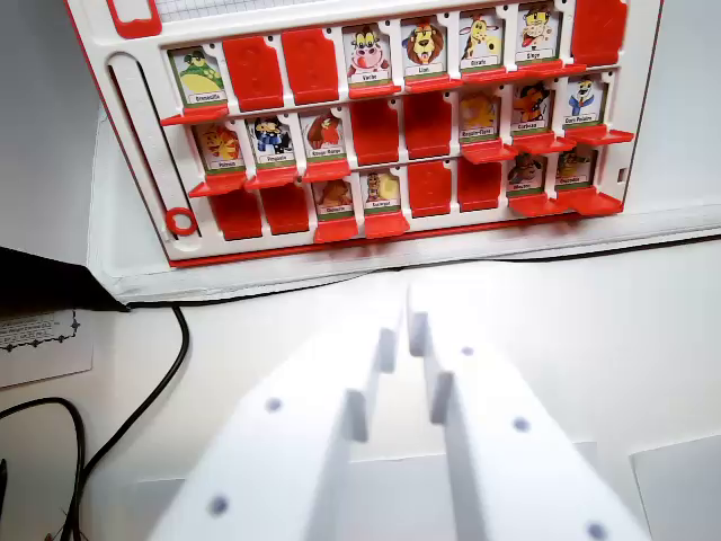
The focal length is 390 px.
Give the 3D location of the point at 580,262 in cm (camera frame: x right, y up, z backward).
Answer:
(15.4, -0.4, -27.6)

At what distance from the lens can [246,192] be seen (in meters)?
0.248

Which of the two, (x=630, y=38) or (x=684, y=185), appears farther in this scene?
(x=684, y=185)

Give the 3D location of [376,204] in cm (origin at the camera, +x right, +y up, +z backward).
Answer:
(1.0, 3.5, -26.2)

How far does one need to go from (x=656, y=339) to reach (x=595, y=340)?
0.131 feet

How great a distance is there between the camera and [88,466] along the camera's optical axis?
0.245 metres

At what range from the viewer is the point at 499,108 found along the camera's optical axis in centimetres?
23.6

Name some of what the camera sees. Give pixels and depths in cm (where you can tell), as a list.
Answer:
- red plastic game board (372, 124): 23.4 cm
- black cable (135, 417)

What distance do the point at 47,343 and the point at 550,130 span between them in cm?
36.7

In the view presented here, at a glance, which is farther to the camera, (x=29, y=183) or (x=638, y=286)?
(x=638, y=286)

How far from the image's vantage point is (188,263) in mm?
270

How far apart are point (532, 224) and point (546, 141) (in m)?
0.059

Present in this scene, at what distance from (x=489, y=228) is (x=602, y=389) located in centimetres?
12.5

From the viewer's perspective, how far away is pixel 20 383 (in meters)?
0.267

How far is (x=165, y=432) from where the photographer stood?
0.255 m

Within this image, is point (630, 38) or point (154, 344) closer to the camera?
point (630, 38)

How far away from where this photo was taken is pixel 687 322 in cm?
26.2

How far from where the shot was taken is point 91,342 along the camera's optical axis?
27.6cm
